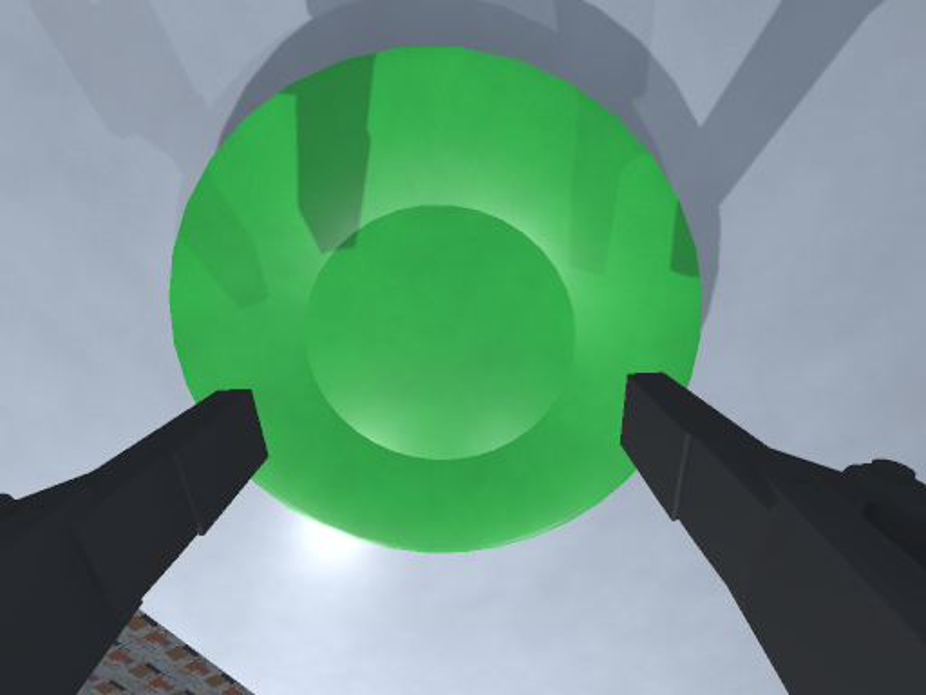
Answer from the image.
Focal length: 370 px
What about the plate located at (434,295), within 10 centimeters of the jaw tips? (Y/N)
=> Y
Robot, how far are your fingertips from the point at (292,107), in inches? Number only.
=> 3.9
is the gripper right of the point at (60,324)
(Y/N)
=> Y
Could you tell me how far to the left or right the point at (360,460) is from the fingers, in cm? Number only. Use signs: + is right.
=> -3.9
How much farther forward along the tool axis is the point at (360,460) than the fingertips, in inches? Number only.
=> 1.7
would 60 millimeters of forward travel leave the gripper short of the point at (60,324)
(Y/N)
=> N
